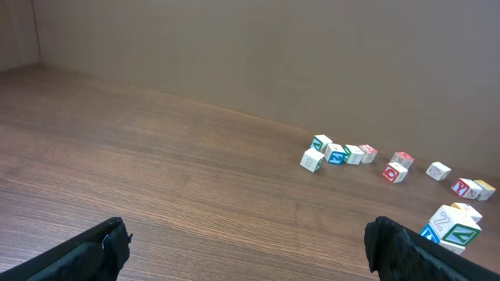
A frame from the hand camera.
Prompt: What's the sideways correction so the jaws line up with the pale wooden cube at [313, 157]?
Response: My estimate is 0.114 m to the right.

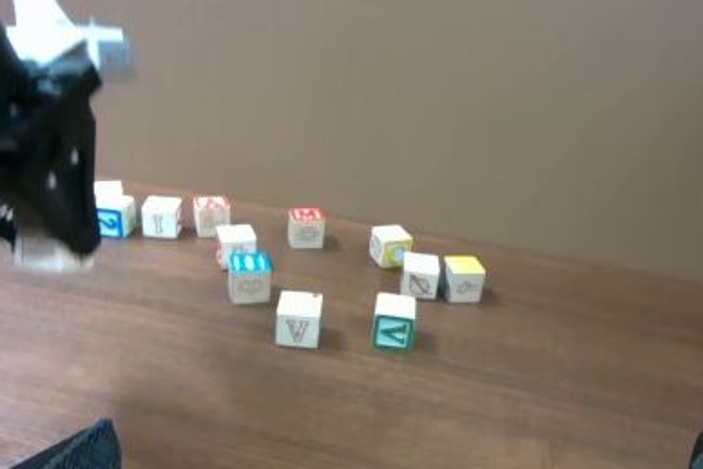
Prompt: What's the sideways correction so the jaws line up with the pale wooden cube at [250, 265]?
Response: My estimate is 0.124 m to the left.

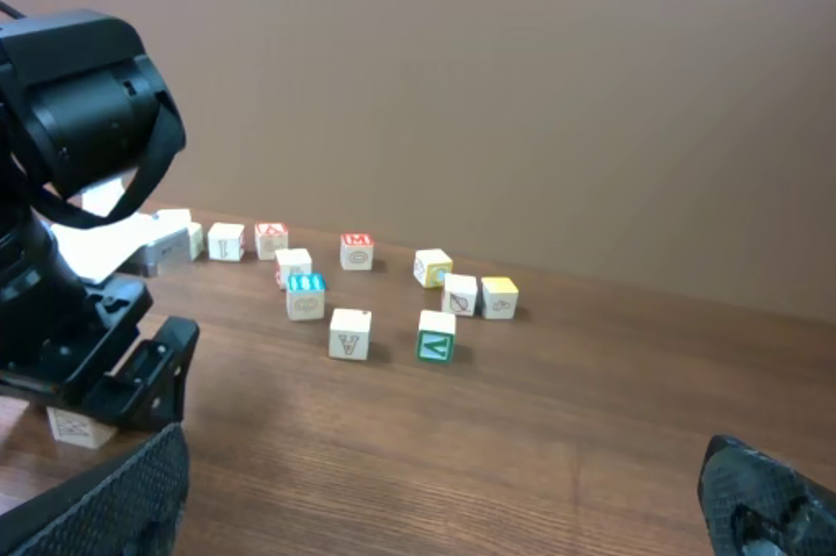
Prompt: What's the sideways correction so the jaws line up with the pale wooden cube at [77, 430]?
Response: My estimate is 0.219 m to the left.

